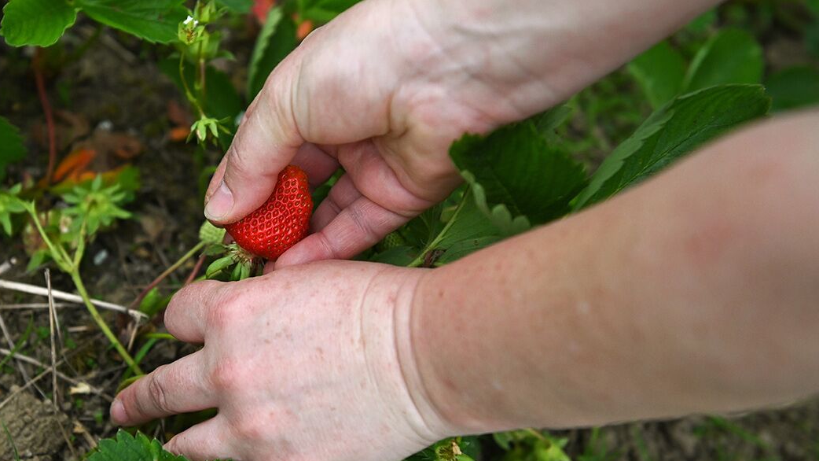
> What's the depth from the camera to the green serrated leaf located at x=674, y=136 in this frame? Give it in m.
0.310 meters.
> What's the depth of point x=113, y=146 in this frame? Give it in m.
0.438 meters.
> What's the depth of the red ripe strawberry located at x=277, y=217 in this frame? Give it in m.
0.330 meters.
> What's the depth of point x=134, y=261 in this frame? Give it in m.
0.420 meters.
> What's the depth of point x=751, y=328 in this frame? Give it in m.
0.225 meters.
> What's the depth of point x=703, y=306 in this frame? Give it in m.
0.228 meters.
